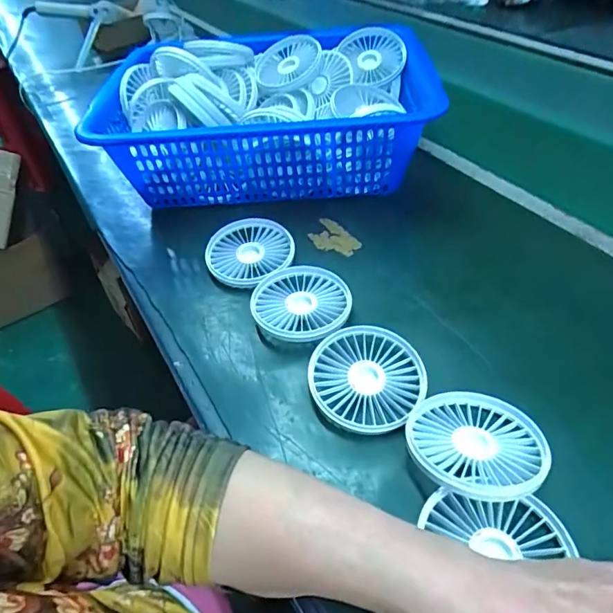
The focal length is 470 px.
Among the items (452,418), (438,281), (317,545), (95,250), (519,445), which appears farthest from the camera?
(95,250)

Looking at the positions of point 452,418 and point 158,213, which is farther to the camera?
point 158,213

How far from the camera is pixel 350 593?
0.221 m

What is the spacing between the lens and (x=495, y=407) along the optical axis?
342 mm

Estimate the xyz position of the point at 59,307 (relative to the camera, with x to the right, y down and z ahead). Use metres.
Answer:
(-0.751, 0.003, 1.430)

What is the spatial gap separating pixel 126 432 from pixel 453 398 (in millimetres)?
229

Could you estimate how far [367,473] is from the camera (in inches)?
12.62

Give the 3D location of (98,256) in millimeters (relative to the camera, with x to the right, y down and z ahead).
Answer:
(-563, -136, 1272)

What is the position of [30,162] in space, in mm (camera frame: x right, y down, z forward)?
(-850, -443, 1447)

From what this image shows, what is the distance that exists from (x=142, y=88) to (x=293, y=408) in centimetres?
41.3

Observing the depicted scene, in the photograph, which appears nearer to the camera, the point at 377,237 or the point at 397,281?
the point at 397,281

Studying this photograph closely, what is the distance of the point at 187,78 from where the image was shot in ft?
1.720

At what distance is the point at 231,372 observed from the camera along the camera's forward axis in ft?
1.292

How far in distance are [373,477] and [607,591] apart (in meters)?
0.140

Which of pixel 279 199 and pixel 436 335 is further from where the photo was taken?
pixel 279 199

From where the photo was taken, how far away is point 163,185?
529 millimetres

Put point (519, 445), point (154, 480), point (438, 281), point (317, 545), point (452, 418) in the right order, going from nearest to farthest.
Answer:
point (317, 545), point (154, 480), point (519, 445), point (452, 418), point (438, 281)

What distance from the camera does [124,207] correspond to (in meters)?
0.560

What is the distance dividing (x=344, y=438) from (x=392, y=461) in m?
0.038

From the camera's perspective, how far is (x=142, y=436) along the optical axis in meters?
0.278

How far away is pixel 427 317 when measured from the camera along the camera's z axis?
420mm

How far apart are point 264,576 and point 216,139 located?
396 mm

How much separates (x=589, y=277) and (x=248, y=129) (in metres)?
0.358
